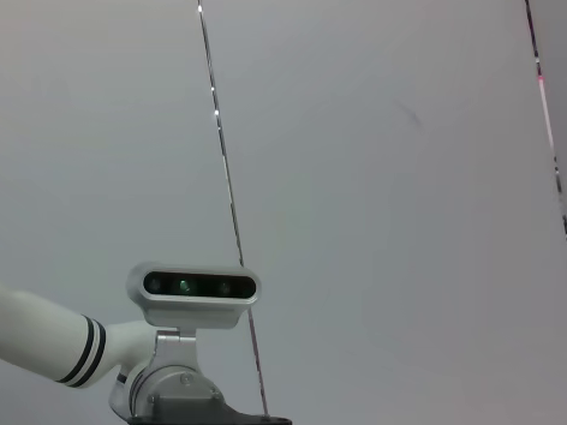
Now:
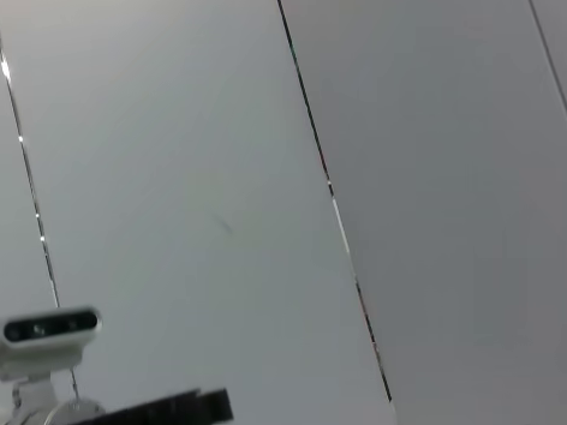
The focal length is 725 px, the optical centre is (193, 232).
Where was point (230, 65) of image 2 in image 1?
out of view
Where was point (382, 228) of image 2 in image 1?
out of view
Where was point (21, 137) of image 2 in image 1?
[200, 7]
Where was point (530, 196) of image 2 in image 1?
out of view
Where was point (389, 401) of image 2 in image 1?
out of view
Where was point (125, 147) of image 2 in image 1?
[306, 20]
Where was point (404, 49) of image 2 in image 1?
out of view
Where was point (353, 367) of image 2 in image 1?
[542, 271]
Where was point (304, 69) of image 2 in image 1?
out of view
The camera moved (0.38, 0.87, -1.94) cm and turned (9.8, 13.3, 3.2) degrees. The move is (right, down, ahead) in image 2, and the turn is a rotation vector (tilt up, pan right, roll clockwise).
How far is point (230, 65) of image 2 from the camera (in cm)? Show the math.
In image 1: out of view, so can't triangulate
Estimated depth ≈ 104.0 cm
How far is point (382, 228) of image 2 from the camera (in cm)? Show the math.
In image 1: out of view, so can't triangulate
Estimated depth ≈ 95.3 cm
